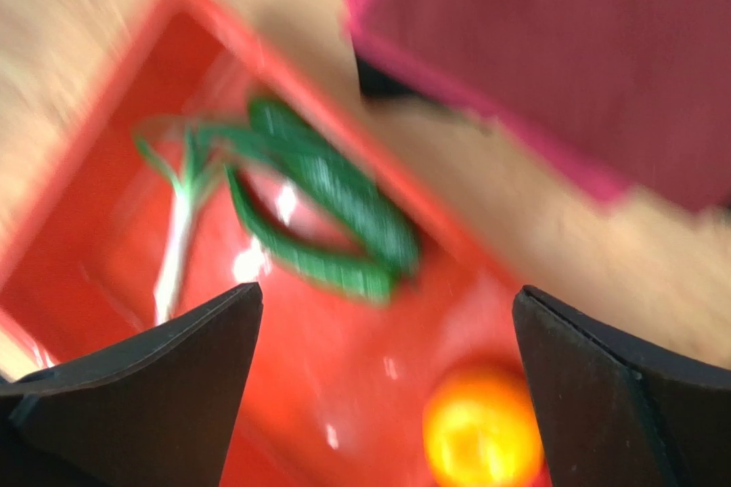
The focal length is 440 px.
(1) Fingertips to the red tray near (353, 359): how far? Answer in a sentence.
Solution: Measured at the fingertips, my distance to the red tray is 22.7 cm.
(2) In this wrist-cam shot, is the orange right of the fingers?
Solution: yes
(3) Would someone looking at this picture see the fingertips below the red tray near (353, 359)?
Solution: No.
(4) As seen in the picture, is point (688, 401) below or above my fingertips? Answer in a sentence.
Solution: In the picture, point (688, 401) is below the fingertips.
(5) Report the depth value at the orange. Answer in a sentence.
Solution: The orange appears at a camera distance of 29.0 cm.
